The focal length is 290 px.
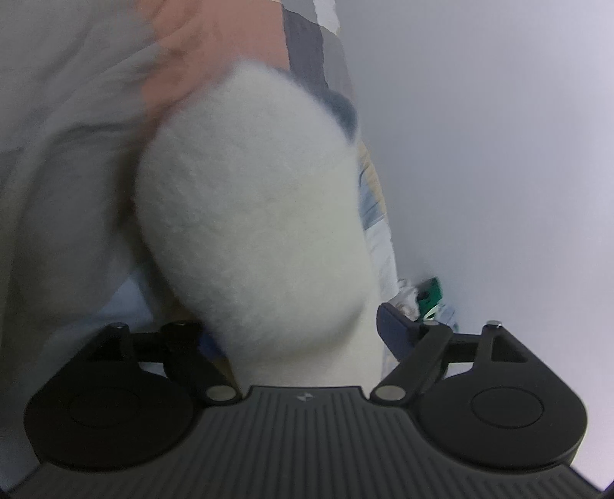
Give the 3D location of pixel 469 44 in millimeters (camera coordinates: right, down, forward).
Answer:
(595, -716, 743)

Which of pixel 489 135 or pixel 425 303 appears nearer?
pixel 489 135

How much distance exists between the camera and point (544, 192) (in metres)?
0.906

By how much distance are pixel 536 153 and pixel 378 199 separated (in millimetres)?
832

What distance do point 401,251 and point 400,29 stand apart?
3.154 feet

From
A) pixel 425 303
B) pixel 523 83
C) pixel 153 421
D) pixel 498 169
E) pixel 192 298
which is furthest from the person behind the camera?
pixel 425 303

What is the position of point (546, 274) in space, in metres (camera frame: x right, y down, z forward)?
(1.213, 0.171, 1.072)

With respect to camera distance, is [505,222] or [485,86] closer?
[485,86]

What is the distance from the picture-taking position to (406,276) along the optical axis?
1.356m

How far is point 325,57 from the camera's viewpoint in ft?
1.233

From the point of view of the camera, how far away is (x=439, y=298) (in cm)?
122.1

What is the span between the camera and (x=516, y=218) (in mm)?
1017

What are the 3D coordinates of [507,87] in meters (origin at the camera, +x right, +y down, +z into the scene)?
(0.756, -0.576, 0.773)

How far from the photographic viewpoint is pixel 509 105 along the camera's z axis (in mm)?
805

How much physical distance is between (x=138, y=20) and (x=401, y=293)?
1.319m

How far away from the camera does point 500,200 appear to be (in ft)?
3.323

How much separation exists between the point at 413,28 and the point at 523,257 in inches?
43.61

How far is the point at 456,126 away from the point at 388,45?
0.401m

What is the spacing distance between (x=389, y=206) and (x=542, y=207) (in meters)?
0.719

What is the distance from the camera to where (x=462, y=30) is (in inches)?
28.42

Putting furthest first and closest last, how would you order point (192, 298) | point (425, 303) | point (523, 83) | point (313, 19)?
point (425, 303) > point (523, 83) > point (313, 19) > point (192, 298)

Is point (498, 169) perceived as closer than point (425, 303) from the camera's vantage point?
Yes

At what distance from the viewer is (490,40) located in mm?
700
